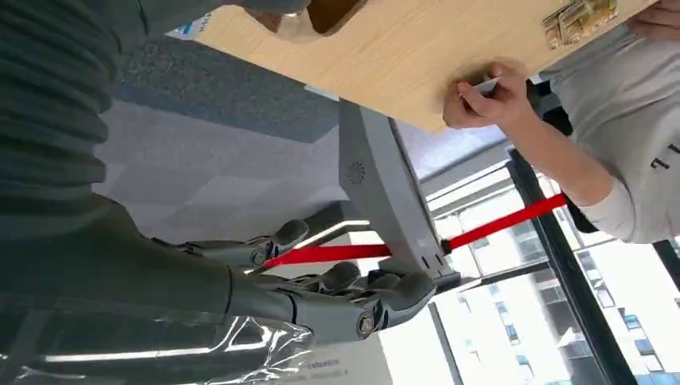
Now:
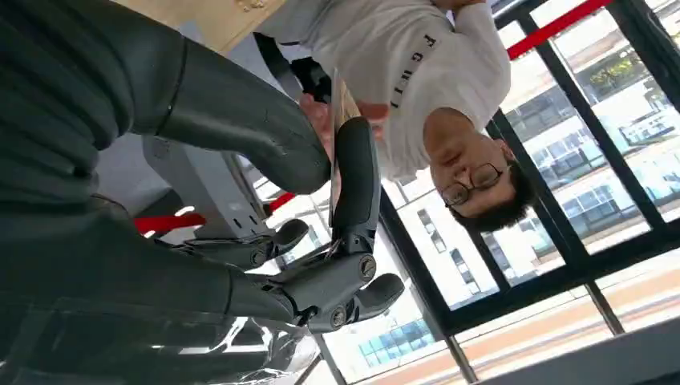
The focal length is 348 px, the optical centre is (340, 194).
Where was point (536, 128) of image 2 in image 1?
out of view
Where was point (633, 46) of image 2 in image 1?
out of view
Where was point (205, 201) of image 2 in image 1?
[395, 234]
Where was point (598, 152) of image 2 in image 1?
out of view
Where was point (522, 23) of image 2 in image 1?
out of view
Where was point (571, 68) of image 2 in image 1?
out of view
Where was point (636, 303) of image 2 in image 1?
out of view
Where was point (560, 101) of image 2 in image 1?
out of view
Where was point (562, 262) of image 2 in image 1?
out of view
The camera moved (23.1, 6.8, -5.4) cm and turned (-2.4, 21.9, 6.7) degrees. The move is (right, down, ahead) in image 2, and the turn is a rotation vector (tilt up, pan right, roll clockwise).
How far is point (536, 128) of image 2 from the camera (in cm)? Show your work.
Match in image 1: out of view, so can't triangulate
Depth by eye ≈ 293.5 cm
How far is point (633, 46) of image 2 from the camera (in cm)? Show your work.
Match in image 1: out of view, so can't triangulate
Depth by eye ≈ 265.6 cm
